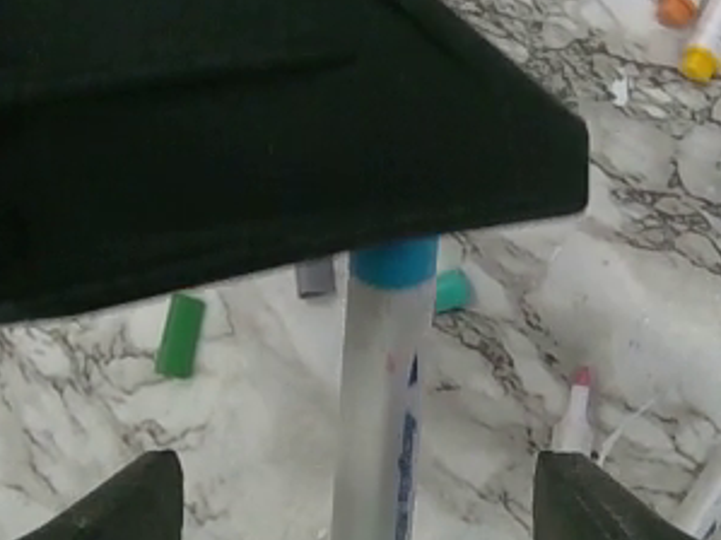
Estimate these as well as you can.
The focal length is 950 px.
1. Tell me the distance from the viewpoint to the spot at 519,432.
30.5 cm
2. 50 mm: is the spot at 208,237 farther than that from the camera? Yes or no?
yes
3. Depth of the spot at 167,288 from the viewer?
11.1 cm
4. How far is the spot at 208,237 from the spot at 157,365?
24.7 cm
